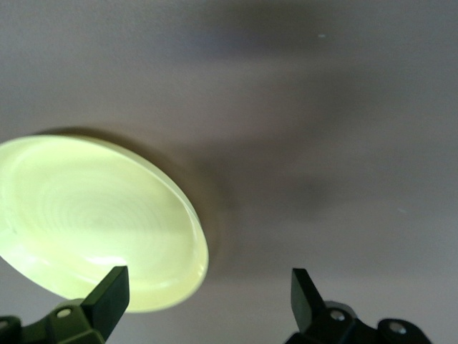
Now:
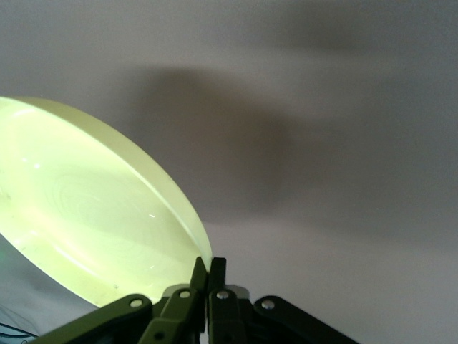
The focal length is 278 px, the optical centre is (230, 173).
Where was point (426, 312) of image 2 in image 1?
hidden
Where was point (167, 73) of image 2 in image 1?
out of view
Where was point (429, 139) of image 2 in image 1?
[196, 114]
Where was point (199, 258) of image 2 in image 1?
on the gripper
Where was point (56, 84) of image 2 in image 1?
out of view
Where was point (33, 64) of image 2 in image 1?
out of view
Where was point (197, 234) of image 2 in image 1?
moved
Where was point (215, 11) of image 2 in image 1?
out of view
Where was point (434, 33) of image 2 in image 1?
out of view
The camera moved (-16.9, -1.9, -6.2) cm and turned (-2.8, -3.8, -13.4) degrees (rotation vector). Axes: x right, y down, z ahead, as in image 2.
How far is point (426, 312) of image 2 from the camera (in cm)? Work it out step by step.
Match in image 1: hidden, so can't triangulate
Estimated depth ≈ 33.9 cm
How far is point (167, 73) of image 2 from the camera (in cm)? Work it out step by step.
Match in image 1: out of view, so can't triangulate
Estimated depth ≈ 26.7 cm
